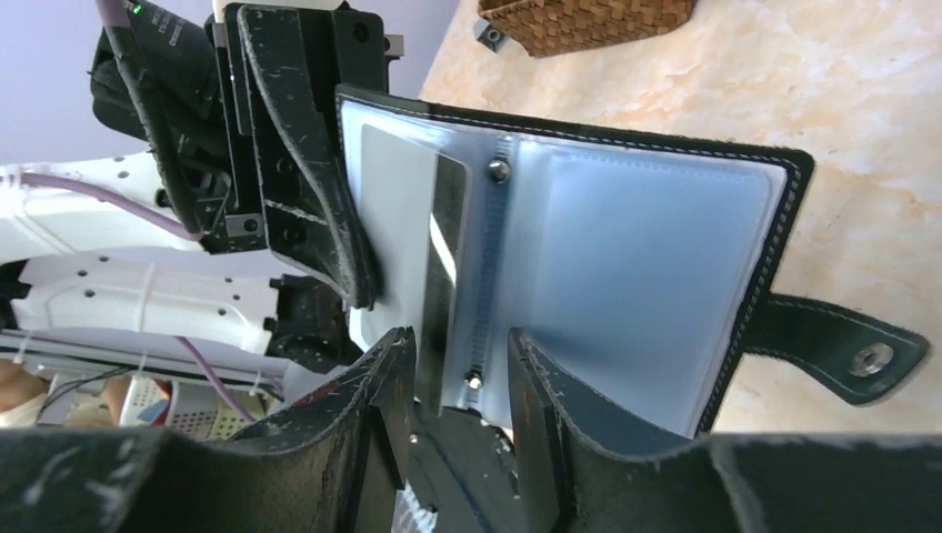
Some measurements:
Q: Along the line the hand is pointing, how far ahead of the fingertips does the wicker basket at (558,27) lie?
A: 13.7 inches
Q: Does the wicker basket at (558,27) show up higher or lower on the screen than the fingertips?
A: higher
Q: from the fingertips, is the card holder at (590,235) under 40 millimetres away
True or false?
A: false
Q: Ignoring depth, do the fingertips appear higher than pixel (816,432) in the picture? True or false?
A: true
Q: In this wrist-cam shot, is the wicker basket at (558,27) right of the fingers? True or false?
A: true
